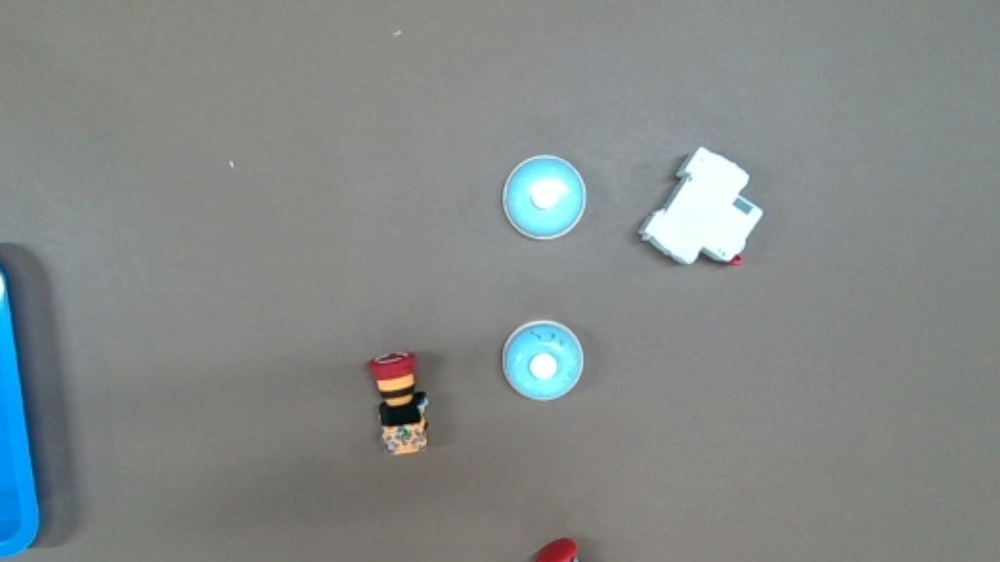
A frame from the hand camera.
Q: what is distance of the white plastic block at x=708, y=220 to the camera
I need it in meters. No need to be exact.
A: Depth: 0.54 meters.
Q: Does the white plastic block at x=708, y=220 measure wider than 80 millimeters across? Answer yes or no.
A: no
